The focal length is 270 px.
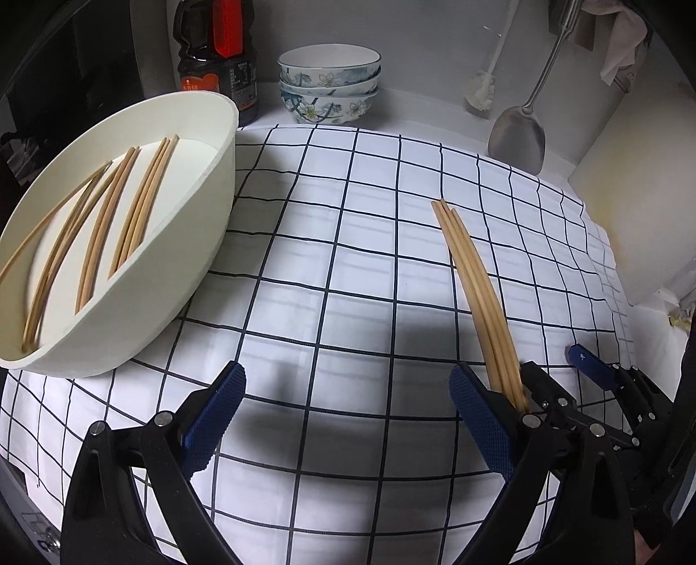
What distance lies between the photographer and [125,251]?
142mm

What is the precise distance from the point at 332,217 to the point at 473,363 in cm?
15.5

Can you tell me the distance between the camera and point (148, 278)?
0.10 meters

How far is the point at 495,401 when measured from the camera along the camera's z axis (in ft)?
0.25

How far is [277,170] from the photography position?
232 mm

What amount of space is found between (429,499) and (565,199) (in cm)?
37.7

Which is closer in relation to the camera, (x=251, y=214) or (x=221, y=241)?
(x=221, y=241)

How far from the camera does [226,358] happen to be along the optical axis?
5.84 inches

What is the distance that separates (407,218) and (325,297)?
0.10 m

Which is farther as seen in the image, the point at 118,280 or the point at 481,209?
the point at 481,209

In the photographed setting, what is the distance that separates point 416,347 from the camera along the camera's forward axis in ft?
0.55

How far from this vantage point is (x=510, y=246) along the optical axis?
224mm

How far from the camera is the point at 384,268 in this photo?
0.19 metres

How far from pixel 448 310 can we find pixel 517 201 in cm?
18.9

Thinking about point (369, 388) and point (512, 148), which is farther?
point (512, 148)

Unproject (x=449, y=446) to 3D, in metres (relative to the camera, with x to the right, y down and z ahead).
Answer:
(0.063, 0.097, 0.138)

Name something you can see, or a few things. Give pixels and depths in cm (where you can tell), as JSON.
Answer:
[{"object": "white oval tub", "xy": [183, 270], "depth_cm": 12.5}, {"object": "dark sauce bottle", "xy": [215, 57]}, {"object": "checked cloth", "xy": [348, 270], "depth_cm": 19.0}]

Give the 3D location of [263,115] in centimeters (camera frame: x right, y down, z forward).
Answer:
(-11.6, -24.1, 29.8)
